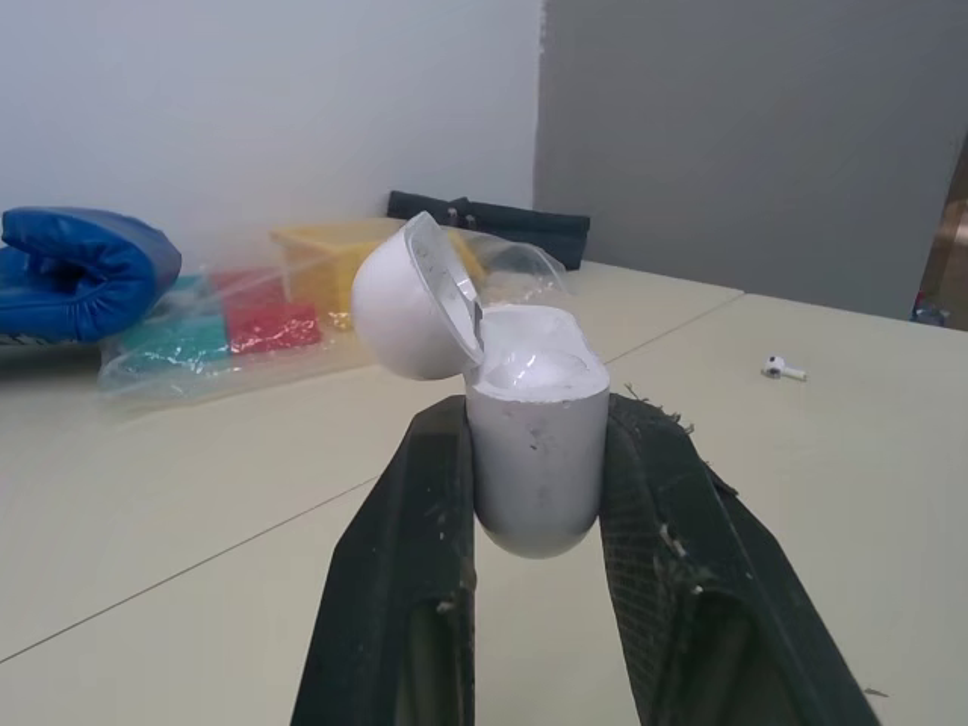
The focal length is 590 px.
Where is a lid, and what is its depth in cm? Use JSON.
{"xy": [415, 294], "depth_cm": 7.6}
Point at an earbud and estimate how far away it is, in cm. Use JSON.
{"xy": [775, 366], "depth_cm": 43.1}
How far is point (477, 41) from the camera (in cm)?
83.2
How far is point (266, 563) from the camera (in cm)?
23.5
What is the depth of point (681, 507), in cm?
6.5
